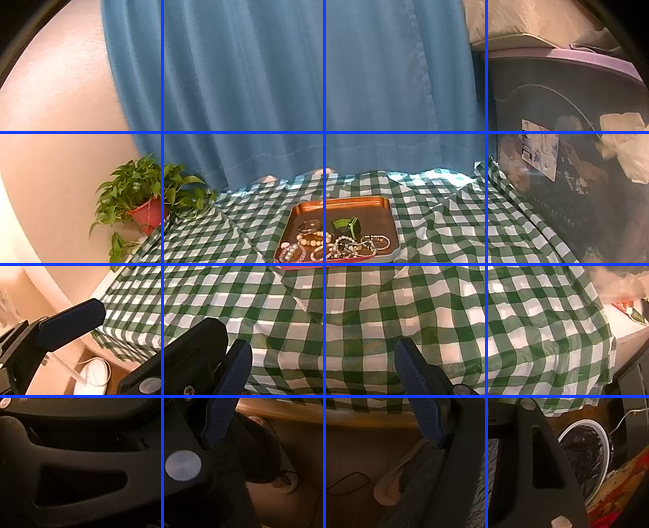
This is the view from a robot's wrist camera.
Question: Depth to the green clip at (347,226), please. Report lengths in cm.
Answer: 51.5 centimetres

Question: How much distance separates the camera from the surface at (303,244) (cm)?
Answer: 52.5 centimetres

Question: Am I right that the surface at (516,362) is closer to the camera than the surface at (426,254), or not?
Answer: yes

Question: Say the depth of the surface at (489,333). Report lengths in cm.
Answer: 29.4 centimetres

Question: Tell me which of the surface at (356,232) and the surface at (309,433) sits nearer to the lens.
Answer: the surface at (356,232)

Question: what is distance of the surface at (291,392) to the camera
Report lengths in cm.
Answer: 38.9 centimetres

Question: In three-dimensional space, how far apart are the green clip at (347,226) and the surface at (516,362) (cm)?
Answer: 40.7 centimetres

